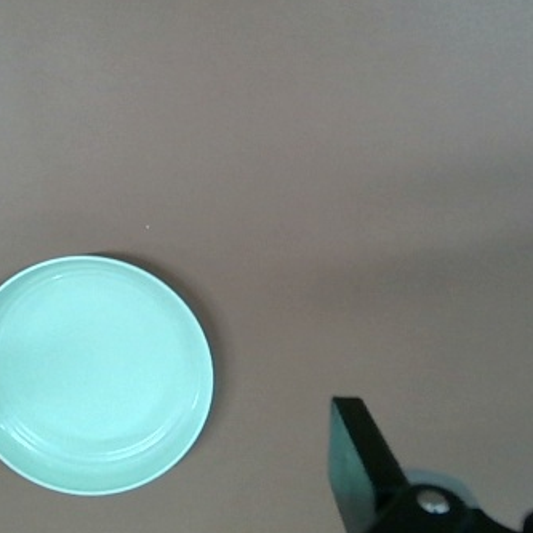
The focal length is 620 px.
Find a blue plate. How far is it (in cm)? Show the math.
Location: (88, 359)
Edge pixels: (87, 256), (87, 493)
Apparent size = 493 − 256 = 237 px
True size ≈ 19.7 cm
Depth = focal length × true size ÷ apparent size = 620 × 19.7 ÷ 237 = 51.5 cm
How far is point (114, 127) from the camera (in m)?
0.486
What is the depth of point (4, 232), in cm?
50.0
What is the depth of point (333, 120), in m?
0.479
